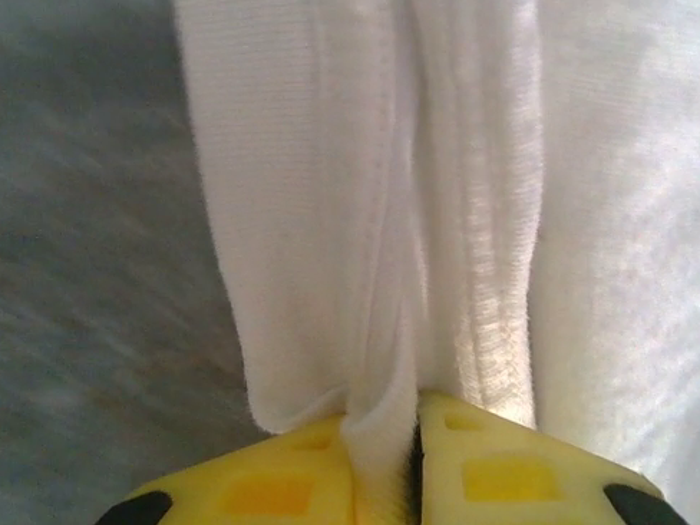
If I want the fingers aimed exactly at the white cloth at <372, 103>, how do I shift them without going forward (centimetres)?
0.2 centimeters left; 5.0 centimeters up
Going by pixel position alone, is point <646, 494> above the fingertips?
no
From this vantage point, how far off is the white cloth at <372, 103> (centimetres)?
approximately 8.5 centimeters
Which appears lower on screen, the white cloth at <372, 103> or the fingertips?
the fingertips
